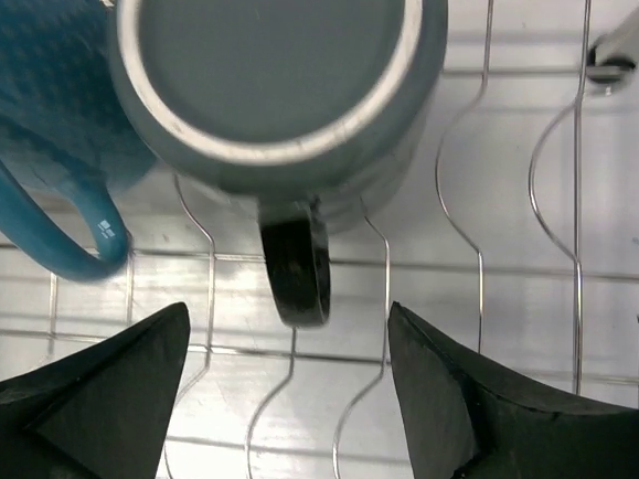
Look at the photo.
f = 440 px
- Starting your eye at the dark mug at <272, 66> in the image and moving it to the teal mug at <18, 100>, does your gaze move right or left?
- left
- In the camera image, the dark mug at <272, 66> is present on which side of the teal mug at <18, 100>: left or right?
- right
